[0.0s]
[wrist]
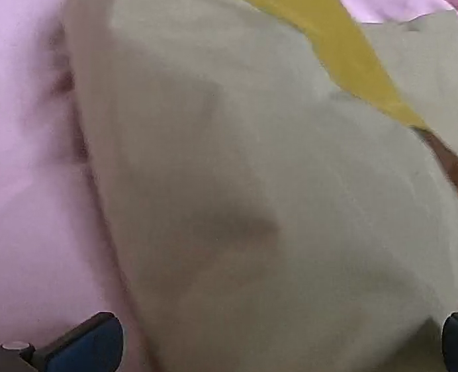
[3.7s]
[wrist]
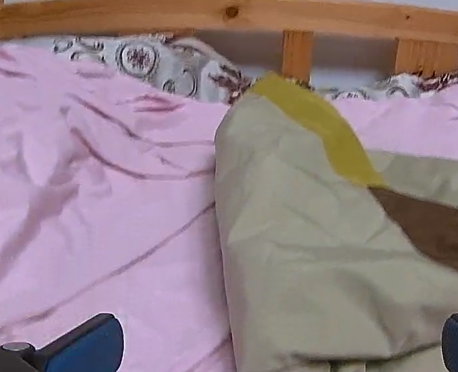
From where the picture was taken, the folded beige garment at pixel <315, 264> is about twenty-nine centimetres away.
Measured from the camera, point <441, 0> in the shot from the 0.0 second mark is thirty-seven centimetres away.
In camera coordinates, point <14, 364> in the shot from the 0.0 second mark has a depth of eight centimetres.
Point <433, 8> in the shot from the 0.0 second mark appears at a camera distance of thirty-six centimetres.
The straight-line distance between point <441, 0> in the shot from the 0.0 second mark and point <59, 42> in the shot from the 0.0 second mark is thirty centimetres.
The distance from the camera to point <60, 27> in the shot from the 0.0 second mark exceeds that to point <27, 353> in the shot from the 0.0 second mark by sixteen centimetres.
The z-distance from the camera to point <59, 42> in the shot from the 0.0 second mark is twenty-five centimetres.
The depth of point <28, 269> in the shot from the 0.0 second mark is sixteen centimetres.
